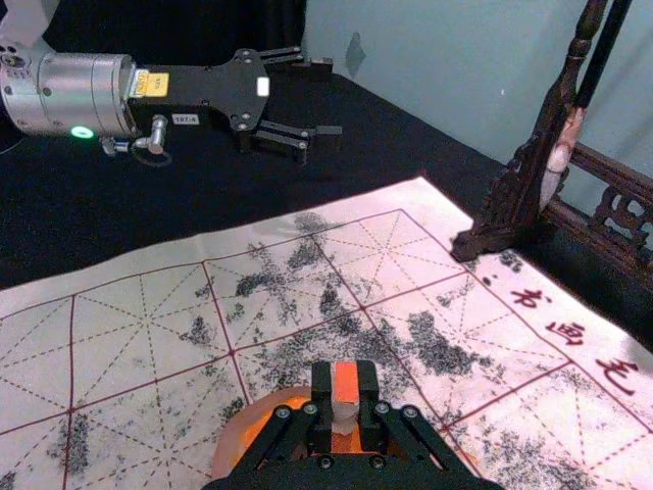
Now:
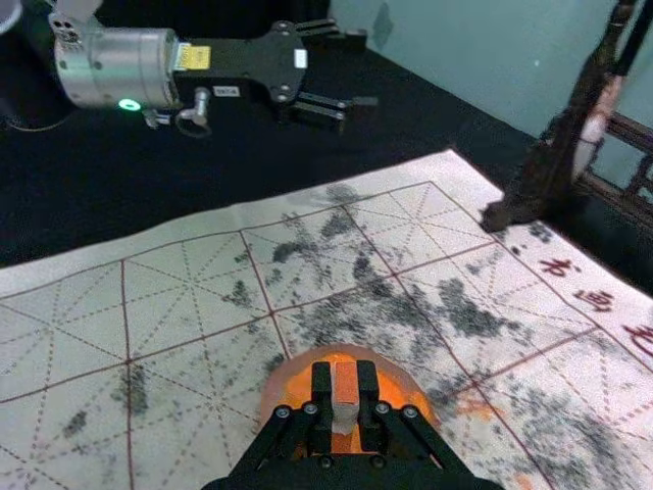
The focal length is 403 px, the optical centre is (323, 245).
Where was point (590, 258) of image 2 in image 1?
[561, 288]
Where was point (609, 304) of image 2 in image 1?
[581, 337]
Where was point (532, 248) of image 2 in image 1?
[503, 278]
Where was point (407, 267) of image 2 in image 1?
[376, 300]
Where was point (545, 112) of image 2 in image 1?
[512, 139]
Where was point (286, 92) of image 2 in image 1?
[246, 121]
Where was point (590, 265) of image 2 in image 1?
[561, 296]
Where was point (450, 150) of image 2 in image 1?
[420, 177]
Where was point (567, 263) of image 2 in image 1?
[538, 294]
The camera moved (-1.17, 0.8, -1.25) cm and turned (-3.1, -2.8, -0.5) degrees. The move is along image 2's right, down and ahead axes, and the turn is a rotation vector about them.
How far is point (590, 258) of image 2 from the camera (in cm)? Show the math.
Match in image 1: (561, 288)
Lens distortion: small
With the camera's turn undone = (561, 288) rotated by (3.1, 2.8, 0.5) degrees = (587, 269)
Shift in y = 269 − 258 = 11 px
Pixels from centre = 269 − 245 = 24 px
Depth = (focal length × move down − pixels from centre × move ahead) ÷ shift = (403 × 0.8 − 24 × (-1.25)) ÷ 11 = (322.4 − (-30)) ÷ 11 = 352.4 ÷ 11 = 32.0 cm
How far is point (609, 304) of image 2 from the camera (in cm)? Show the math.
Match in image 1: (581, 337)
Lens distortion: small
With the camera's turn undone = (581, 337) rotated by (3.1, 2.8, 0.5) degrees = (606, 319)
Shift in y = 319 − 304 = 15 px
Pixels from centre = 319 − 245 = 74 px
Depth = (focal length × move down − pixels from centre × move ahead) ÷ shift = (403 × 0.8 − 74 × (-1.25)) ÷ 15 = (322.4 − (-92.5)) ÷ 15 = 414.9 ÷ 15 = 27.7 cm
